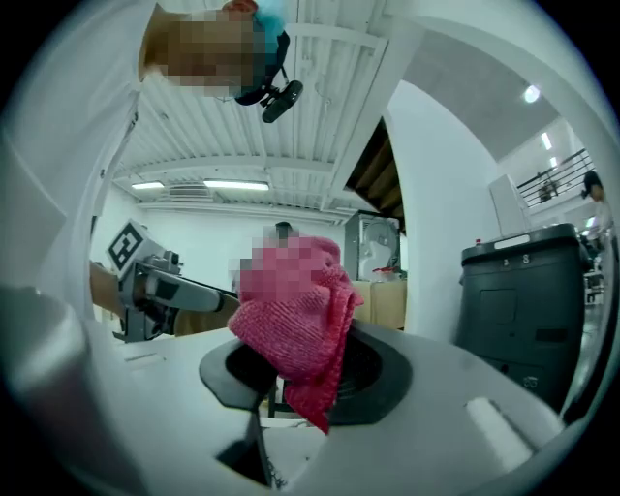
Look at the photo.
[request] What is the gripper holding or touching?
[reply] A pinkish-red cloth
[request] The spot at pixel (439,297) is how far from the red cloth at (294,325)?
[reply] 92 centimeters.
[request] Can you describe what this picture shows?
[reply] A fisheye view of a bright white indoor space, with a gripper close to a crumpled cloth, a person leaning in at the top, another gripper-like device on the left and a large bin on the right.
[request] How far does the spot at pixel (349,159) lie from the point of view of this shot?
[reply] 170 centimeters.
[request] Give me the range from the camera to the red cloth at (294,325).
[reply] 7 centimeters.
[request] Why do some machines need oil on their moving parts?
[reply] Oil reduces friction, so the parts move smoothly and wear out more slowly.
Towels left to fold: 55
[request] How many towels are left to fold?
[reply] 55 towels
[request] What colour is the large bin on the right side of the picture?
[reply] Dark grey
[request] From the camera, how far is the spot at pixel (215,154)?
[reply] 199 centimeters.
